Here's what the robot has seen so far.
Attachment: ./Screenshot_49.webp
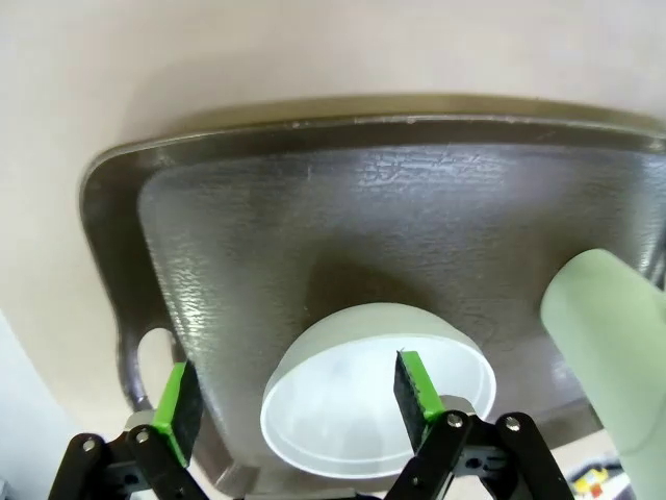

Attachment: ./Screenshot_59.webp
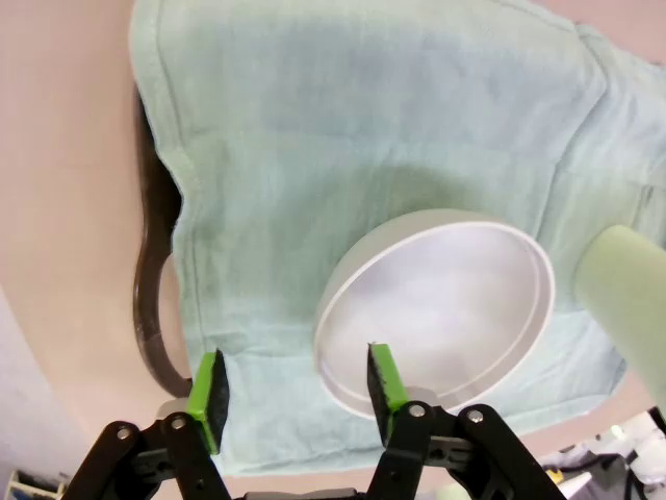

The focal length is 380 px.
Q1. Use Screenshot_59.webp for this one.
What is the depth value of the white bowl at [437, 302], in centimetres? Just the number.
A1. 19.4

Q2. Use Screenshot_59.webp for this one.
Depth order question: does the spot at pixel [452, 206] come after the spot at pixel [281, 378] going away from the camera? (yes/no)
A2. No.

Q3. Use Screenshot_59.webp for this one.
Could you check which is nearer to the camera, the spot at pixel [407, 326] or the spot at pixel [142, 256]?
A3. spot at pixel [142, 256]

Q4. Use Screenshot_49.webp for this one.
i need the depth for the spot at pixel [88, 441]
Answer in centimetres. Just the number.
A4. 8.6

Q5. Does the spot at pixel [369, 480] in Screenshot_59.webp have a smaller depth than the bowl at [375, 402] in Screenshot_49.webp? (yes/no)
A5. No.

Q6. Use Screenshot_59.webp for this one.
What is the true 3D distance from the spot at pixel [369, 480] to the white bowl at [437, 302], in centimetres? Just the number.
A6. 24.9

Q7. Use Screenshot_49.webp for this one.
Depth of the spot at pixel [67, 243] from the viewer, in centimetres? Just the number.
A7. 17.4

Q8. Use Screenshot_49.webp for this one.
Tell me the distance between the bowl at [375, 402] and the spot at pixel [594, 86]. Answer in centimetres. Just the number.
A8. 22.0

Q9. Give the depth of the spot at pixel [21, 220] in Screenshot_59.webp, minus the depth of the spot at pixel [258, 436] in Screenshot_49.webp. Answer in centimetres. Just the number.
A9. -9.8

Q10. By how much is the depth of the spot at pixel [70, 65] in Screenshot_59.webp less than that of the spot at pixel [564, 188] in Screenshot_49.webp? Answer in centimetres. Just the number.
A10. 4.9

